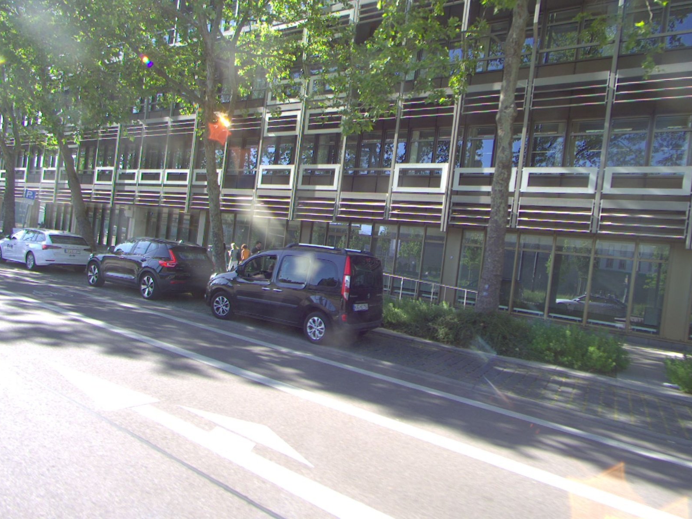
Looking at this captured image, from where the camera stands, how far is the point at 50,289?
11577mm

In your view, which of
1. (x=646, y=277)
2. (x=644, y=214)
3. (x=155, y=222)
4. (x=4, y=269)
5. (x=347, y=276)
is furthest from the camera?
(x=155, y=222)

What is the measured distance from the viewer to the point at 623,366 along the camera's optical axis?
8.32 meters

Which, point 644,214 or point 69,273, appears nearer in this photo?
point 644,214

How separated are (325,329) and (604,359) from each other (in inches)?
214

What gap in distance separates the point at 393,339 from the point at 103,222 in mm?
34576

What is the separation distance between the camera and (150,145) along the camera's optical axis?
28.5 metres

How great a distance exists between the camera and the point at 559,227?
49.4ft

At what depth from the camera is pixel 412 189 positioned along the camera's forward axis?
17.0 meters

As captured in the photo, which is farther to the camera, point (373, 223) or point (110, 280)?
point (373, 223)

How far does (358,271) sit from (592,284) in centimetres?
1036

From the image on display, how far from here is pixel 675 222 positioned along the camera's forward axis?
43.6 feet

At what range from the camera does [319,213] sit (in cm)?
2039

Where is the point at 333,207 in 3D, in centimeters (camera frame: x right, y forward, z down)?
(-58, 2022, -236)

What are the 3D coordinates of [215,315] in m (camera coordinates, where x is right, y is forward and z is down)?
(-2.95, 9.72, 1.22)

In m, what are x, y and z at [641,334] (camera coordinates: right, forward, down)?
(9.67, 13.69, 2.38)

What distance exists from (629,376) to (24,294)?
1310 cm

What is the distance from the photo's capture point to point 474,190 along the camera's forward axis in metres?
15.7

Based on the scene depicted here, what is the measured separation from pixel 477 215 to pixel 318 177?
8030 mm

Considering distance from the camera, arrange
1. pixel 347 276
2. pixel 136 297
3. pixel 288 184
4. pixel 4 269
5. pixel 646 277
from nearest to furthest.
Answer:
1. pixel 347 276
2. pixel 136 297
3. pixel 4 269
4. pixel 288 184
5. pixel 646 277

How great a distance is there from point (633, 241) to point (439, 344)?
29.9ft

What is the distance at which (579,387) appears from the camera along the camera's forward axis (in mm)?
7196

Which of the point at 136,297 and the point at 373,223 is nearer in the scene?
the point at 136,297
